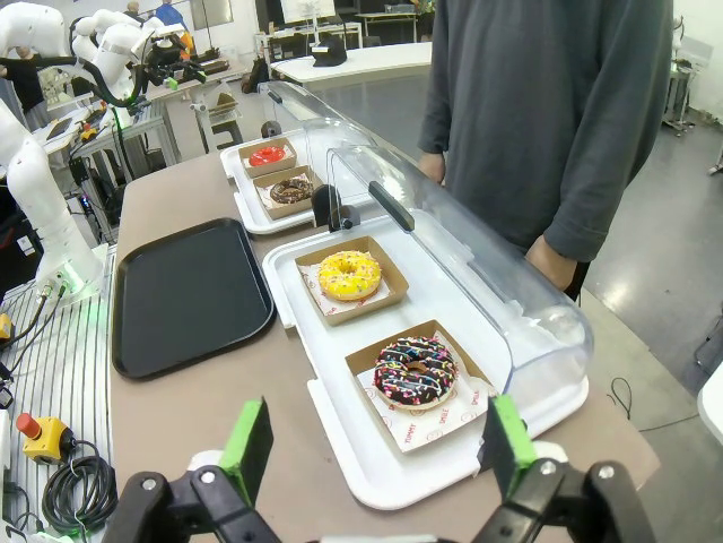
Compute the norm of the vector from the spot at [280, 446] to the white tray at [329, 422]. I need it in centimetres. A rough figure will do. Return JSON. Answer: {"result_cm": 7}
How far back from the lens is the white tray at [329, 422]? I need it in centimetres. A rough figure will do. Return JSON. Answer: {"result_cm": 42}
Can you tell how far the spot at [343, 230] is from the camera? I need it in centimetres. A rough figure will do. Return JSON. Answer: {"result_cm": 69}
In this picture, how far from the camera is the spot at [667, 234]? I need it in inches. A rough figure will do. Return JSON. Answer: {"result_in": 78}
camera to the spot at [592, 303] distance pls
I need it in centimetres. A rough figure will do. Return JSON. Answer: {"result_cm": 162}
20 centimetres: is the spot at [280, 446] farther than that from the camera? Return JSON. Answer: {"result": true}
